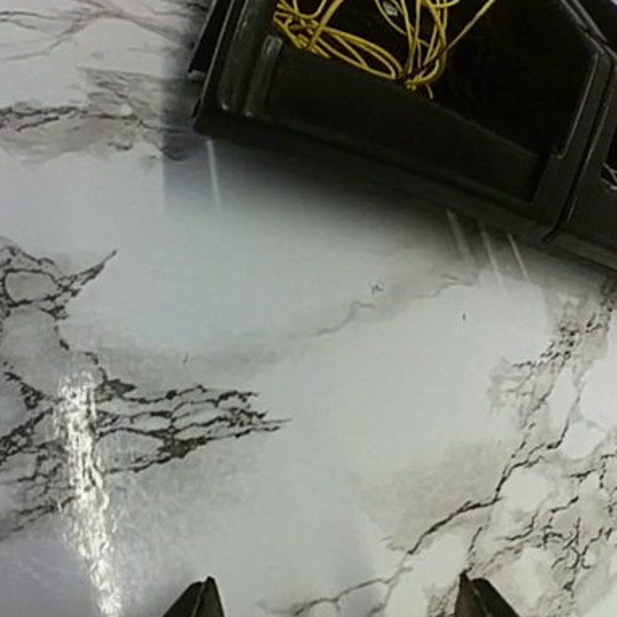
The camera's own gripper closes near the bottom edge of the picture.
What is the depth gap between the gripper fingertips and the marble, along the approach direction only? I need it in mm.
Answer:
40 mm.
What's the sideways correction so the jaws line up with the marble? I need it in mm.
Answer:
Left 47 mm.
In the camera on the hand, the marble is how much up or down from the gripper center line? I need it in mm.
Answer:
Up 32 mm.
